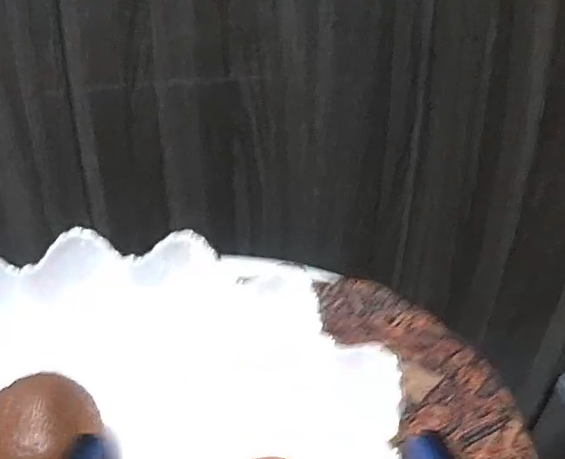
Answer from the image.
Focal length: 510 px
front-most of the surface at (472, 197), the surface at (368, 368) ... surface at (368, 368)
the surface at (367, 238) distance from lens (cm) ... 73
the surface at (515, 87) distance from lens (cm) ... 40
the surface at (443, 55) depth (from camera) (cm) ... 55
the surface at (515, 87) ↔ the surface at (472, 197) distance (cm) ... 14
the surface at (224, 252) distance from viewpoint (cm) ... 72
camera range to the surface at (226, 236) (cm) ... 71
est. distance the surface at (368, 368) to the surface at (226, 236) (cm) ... 54
